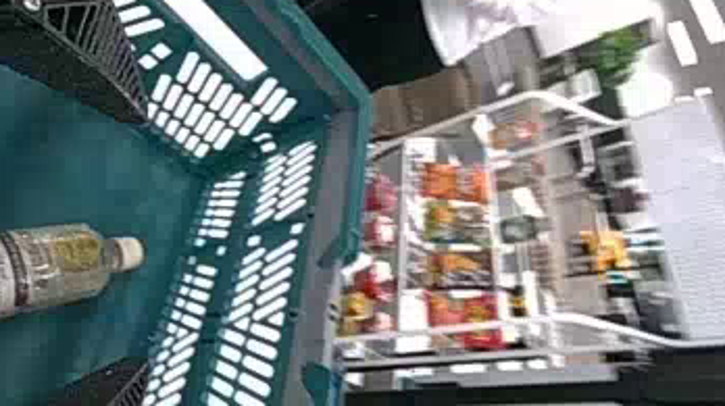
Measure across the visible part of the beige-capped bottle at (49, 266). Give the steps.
True size ≈ 6.1 cm
Edge pixels: (45, 228), (53, 304)
Size in pixels = √((53 − 45)² + (304 − 228)²) = 76 px
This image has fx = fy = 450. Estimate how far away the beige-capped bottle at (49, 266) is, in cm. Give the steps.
Depth = focal length × true size / size in pixels = 450 × 6.1 / 76 = 36.1 cm
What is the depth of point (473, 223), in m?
1.471
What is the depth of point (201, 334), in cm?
40.0
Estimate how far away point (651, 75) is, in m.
5.353
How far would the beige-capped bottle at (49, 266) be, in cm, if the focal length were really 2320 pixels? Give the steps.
Depth = focal length × true size / size in pixels = 2320 × 6.1 / 76 = 186.2 cm
